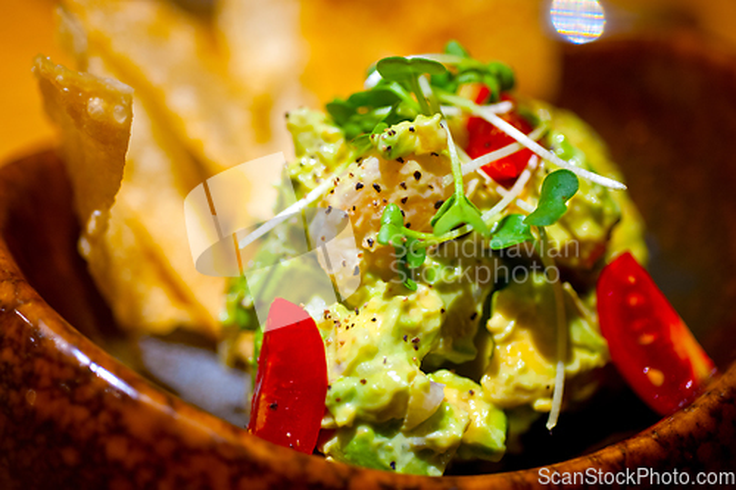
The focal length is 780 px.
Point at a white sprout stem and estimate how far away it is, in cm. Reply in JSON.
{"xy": [558, 336], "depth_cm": 14.7}
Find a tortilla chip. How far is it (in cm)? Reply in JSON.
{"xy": [139, 205], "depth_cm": 20.2}
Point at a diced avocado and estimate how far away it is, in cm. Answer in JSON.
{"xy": [402, 443], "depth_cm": 13.3}
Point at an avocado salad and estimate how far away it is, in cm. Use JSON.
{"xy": [448, 262], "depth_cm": 14.5}
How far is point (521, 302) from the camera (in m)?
0.15
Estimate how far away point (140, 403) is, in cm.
11.2
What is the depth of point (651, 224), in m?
0.22
